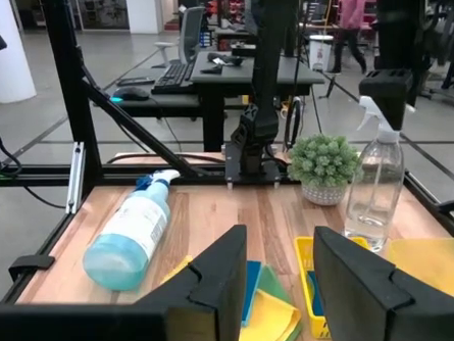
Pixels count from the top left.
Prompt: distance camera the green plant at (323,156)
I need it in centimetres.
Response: 63.5 centimetres

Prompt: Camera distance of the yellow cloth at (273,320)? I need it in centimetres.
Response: 43.7 centimetres

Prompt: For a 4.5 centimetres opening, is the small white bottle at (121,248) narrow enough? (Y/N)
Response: N

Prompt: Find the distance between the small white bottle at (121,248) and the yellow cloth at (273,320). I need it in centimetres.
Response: 22.9 centimetres

